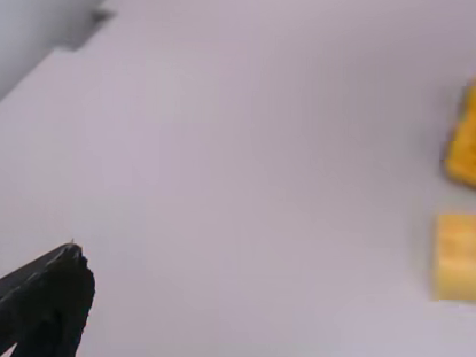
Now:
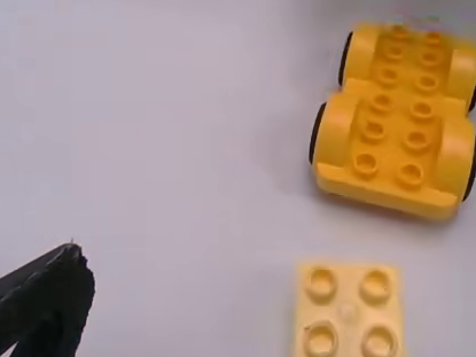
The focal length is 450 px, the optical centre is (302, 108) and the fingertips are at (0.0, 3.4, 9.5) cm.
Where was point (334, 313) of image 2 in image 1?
[457, 237]
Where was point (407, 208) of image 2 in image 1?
out of view
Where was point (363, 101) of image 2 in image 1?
out of view
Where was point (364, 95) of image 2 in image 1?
out of view
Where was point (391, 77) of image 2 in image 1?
out of view
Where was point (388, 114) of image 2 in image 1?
out of view
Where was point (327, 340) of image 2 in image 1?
[453, 247]
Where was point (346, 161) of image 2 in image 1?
[465, 162]
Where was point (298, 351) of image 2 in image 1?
[438, 251]
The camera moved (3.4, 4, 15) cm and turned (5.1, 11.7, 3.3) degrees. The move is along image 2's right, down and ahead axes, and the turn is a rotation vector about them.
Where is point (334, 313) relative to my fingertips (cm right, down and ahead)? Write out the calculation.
Same point in image 1: (457, 237)
Lens distortion: small
Without the rotation = (457, 237) rotated by (-5.1, -11.7, -3.3) degrees = (371, 268)
Parallax in y = 268 - 313 = -45 px
Pixels from centre = 268 - 108 = 160 px
Depth = (focal length × move down - pixels from centre × move ahead) / parallax = (450 × 4 - 160 × 15) / (-45) = (1800 - 2400) / (-45) = -600 / (-45) = 13.3 cm
Right of the camera = (x - centre x) × depth / focal length = (334 - 302) × 13.3 / 450 = 0.9 cm
Down from the camera = (y - centre y) × depth / focal length = (313 - 108) × 13.3 / 450 = 6.1 cm
Offset = (right, down, depth) - fingertips = (0.9, 6.1, 13.3) - (0.0, 3.4, 9.5) = (0.9, 2.7, 3.8) cm
Between the fingers? no
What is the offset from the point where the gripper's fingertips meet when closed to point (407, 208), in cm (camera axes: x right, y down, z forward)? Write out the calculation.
Same point in image 1: out of view, so can't triangulate
Depth by eye ≈ 16.1 cm
Right of the camera = (x - centre x) × depth / focal length = (407 - 302) × 16.1 / 450 = 3.8 cm
Down from the camera = (y - centre y) × depth / focal length = (208 - 108) × 16.1 / 450 = 3.6 cm
Offset = (right, down, depth) - fingertips = (3.8, 3.6, 16.1) - (0.0, 3.4, 9.5) = (3.8, 0.2, 6.6) cm
Between the fingers? no
